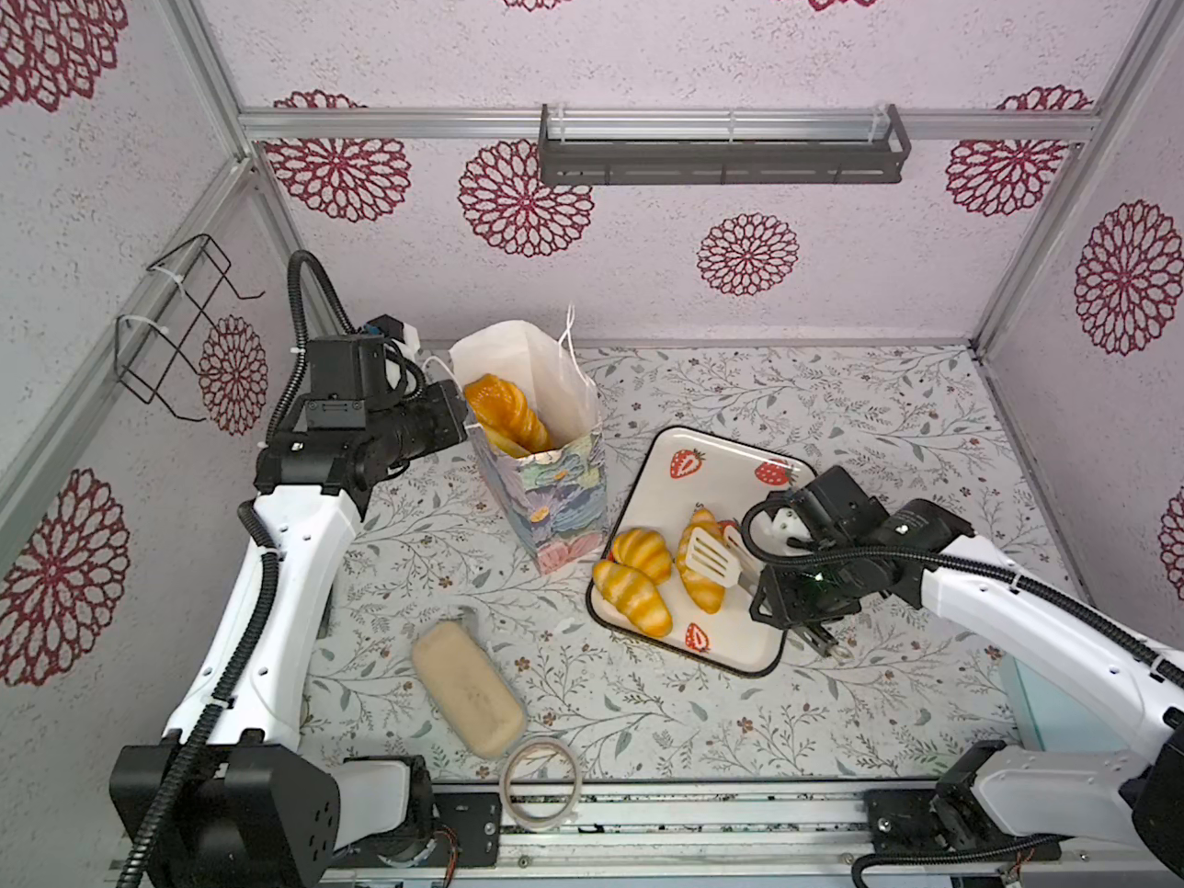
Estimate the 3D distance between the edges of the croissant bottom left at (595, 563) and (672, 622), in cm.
12.5
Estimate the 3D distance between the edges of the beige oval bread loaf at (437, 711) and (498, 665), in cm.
8.6
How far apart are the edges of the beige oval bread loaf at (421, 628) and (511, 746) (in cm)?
18.5
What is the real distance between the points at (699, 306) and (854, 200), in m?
0.314
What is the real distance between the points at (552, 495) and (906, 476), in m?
0.574
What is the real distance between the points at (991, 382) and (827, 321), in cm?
31.7
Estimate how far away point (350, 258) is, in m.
1.137
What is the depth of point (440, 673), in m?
0.843
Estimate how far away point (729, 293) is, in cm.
121.9
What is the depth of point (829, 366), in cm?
121.7
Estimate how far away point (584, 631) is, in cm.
91.1
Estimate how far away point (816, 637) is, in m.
0.720
